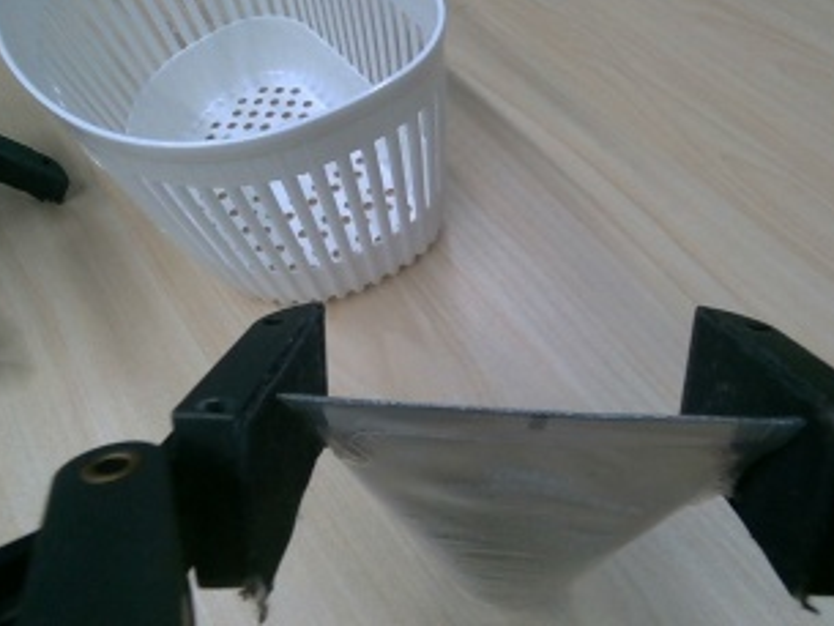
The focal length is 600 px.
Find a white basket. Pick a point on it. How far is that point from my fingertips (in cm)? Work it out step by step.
Where the fingertips would meet: at (494, 332), depth ≈ 11.2 cm
White basket: at (280, 135), depth ≈ 15.1 cm
Ahead = object depth - fingertip depth = 15.1 - 11.2 = 3.9 cm
Right of the fingertips ≈ -5.1 cm
Down from the fingertips ≈ -4.8 cm
Distance = √(ahead² + right² + down²) = √(3.9² + (-5.1)² + (-4.8)²) = 8.0 cm
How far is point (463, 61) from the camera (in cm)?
30.7
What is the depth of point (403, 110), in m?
0.168
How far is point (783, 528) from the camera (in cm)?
7.3
